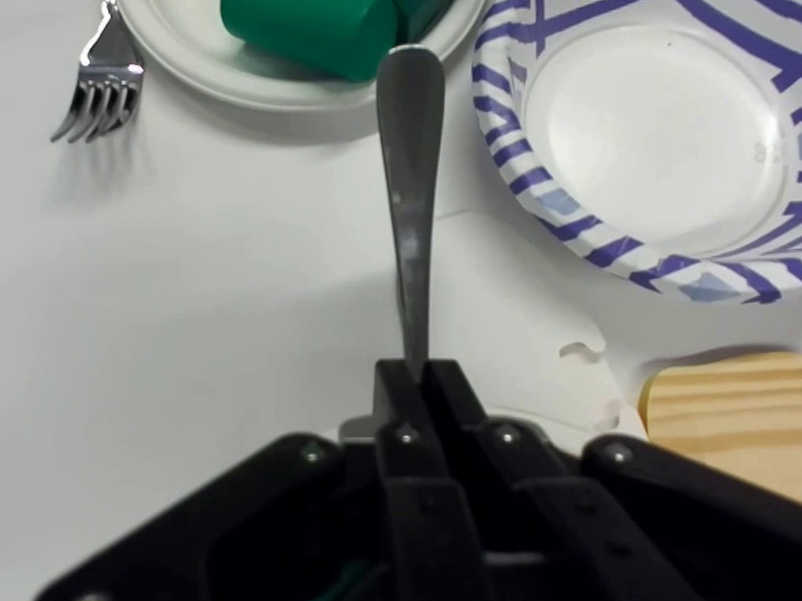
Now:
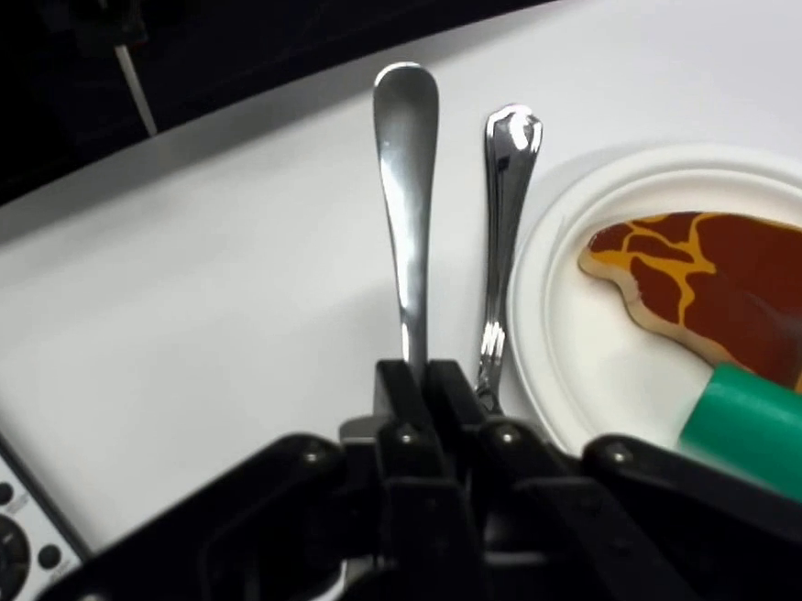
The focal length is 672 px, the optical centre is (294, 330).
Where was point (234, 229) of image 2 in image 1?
out of view
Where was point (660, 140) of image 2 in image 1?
out of view
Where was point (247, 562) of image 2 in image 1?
on the gripper
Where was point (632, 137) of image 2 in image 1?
out of view
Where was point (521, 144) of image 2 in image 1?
out of view
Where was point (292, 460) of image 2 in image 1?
on the gripper
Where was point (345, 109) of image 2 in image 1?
out of view
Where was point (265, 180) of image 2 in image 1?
out of view
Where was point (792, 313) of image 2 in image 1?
out of view
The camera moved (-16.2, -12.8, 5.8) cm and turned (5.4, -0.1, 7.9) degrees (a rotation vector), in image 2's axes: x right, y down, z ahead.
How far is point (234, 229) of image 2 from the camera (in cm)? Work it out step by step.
Same point in image 1: out of view, so can't triangulate
Depth by eye ≈ 26.3 cm
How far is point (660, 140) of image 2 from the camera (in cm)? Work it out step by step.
Same point in image 1: out of view, so can't triangulate
Depth by eye ≈ 26.9 cm
